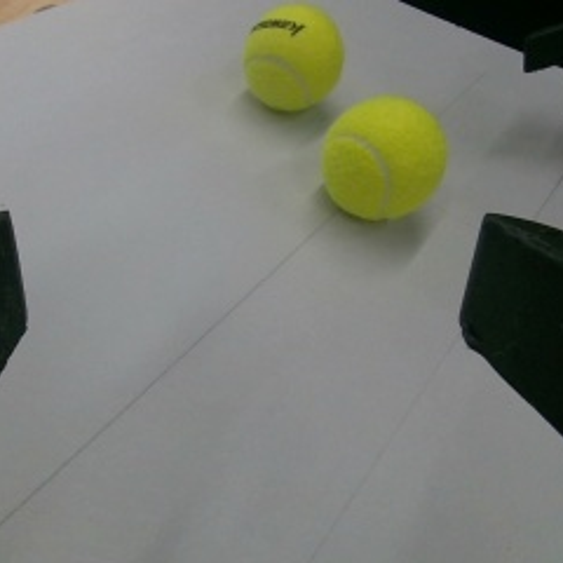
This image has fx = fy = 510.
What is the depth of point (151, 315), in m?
0.241
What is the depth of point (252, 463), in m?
0.203
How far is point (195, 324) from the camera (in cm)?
24.0
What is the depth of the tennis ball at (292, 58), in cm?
32.8
